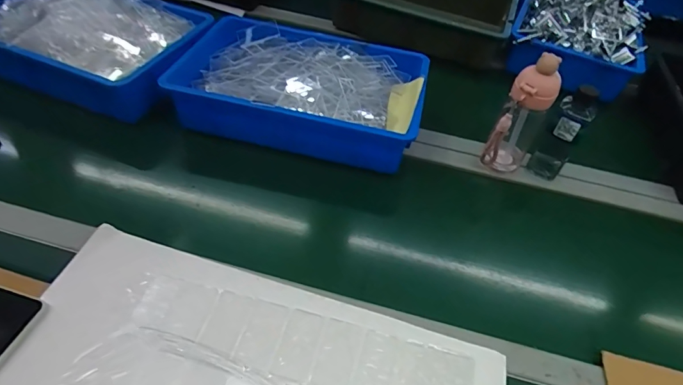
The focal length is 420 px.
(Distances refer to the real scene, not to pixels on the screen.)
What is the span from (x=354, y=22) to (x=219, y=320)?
2.685ft

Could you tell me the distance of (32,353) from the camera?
462 mm

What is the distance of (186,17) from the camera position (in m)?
0.874

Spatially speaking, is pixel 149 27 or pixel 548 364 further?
pixel 149 27

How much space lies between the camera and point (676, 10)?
1444mm

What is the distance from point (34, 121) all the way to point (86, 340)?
2.648 ft

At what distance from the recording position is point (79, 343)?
1.556ft

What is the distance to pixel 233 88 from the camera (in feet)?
2.471

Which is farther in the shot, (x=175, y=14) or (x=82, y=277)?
(x=175, y=14)

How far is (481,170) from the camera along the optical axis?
0.745 m

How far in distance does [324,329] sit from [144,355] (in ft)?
0.663

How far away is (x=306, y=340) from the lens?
499 mm

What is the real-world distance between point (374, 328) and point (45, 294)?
0.402 meters

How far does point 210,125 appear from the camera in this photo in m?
0.719

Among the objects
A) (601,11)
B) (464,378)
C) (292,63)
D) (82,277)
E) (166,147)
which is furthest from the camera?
(601,11)

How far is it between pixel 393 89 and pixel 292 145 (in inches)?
8.57

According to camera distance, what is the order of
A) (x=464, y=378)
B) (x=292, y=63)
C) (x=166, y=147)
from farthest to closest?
1. (x=166, y=147)
2. (x=292, y=63)
3. (x=464, y=378)

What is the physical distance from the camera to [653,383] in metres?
0.486

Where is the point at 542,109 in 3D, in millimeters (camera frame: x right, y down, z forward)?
(306, -127, 630)

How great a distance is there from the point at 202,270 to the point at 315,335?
172mm

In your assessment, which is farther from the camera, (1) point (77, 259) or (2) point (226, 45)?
(2) point (226, 45)

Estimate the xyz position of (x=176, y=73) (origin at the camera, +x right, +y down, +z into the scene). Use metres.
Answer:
(-0.283, -0.204, 0.728)

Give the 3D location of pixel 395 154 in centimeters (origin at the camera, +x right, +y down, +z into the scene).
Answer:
(9.1, -6.4, 69.6)
